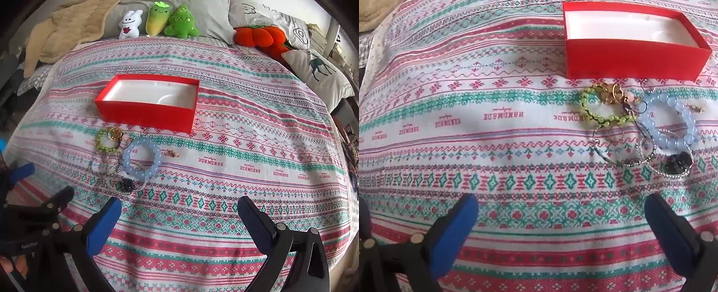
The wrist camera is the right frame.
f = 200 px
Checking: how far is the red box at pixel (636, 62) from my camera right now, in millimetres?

185

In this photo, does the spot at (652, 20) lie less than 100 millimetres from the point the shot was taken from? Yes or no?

no

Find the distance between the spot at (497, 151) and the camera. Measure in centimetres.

19.2

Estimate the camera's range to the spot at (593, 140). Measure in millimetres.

185

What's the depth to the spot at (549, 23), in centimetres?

26.1

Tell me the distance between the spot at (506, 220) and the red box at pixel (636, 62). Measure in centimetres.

20.6

